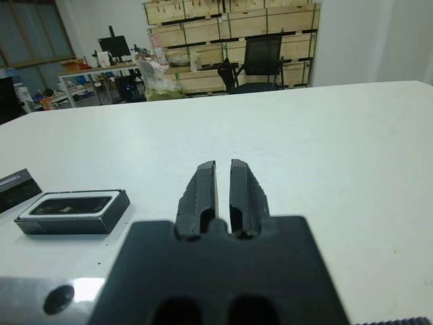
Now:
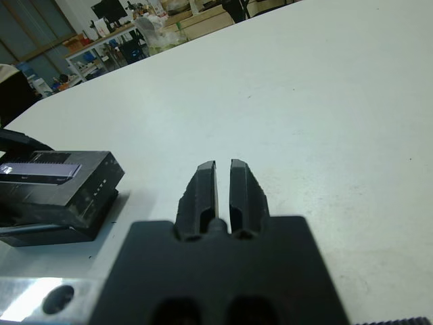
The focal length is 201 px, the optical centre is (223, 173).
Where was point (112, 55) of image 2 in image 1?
[106, 84]
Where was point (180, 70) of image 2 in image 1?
[182, 119]
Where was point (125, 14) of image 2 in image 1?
[128, 53]
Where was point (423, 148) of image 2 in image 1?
[333, 201]
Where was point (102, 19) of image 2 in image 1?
[106, 52]
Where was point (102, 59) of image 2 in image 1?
[94, 84]
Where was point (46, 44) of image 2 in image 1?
[42, 58]
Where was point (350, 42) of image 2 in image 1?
[305, 130]
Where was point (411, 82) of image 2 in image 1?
[334, 162]
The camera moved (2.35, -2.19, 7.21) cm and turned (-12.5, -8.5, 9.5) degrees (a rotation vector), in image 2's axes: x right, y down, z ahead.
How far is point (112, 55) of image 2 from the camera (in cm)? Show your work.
Match in image 1: (106, 84)
Lens distortion: small
Without the rotation = (106, 84) rotated by (12.5, 8.5, -9.5) degrees = (116, 56)
Shift in x = 116 - 112 = 4 px, too small to triangulate
Depth by eye ≈ 356.4 cm
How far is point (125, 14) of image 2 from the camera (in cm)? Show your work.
Match in image 1: (128, 53)
Lens distortion: small
Without the rotation = (128, 53) rotated by (12.5, 8.5, -9.5) degrees = (127, 13)
Shift in x = 127 - 125 = 2 px, too small to triangulate
Depth by eye ≈ 313.1 cm
